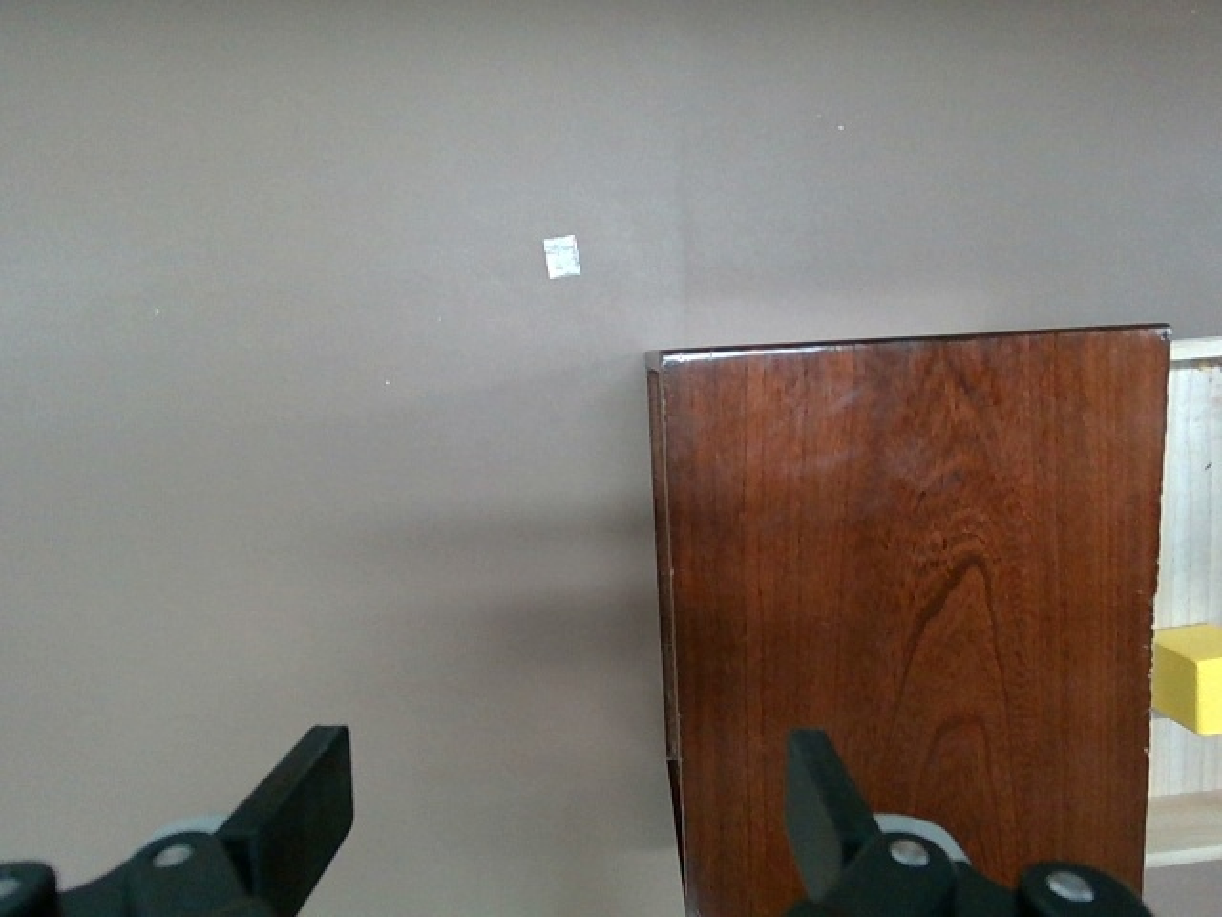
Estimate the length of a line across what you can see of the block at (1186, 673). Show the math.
Physical size ≈ 6.6 cm
Endpoints: (1186, 625), (1186, 726)
Size in the image = 726 - 625 = 101 px
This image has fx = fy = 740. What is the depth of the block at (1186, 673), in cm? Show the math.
Distance from the camera = focal length × physical size / size in the image = 740 × 6.6 / 101 = 48.4 cm
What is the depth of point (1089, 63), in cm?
54.3
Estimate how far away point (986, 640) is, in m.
0.388
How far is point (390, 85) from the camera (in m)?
0.539
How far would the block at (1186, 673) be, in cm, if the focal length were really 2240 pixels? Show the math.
Distance from the camera = focal length × physical size / size in the image = 2240 × 6.6 / 101 = 146.4 cm
